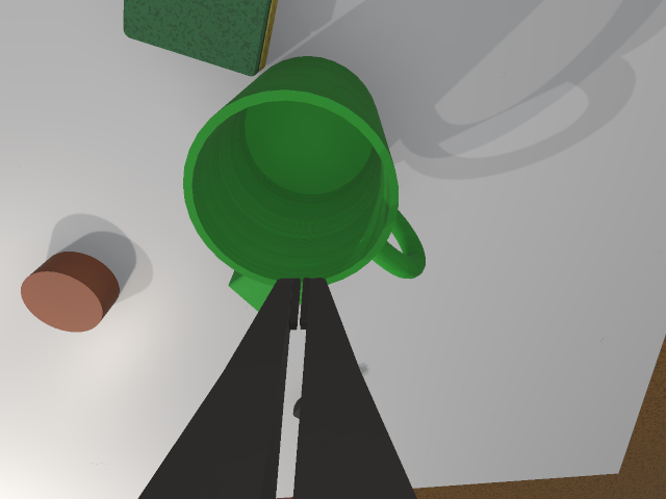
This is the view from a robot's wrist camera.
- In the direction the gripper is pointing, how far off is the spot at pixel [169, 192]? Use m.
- It's 0.097 m.
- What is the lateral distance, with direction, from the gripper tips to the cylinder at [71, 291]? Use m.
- Close to 0.146 m to the left.
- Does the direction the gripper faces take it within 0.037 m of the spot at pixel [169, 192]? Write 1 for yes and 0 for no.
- 0
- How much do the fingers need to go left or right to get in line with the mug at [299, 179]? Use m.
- 0.006 m to the left to line up with the mug at [299, 179].
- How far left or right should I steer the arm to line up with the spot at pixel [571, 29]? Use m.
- Close to 0.121 m to the right.
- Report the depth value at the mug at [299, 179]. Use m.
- Around 0.218 m.
